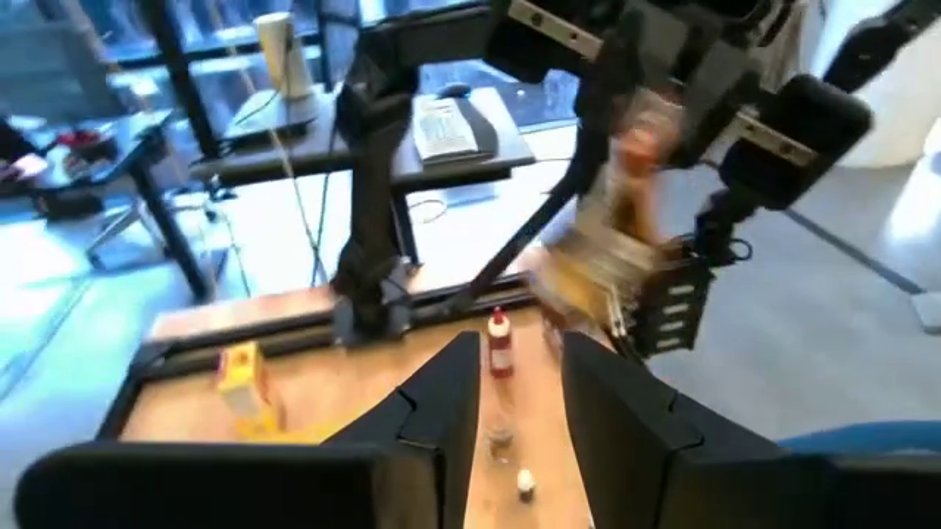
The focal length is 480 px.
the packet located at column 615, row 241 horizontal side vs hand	right
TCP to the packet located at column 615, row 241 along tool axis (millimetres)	95
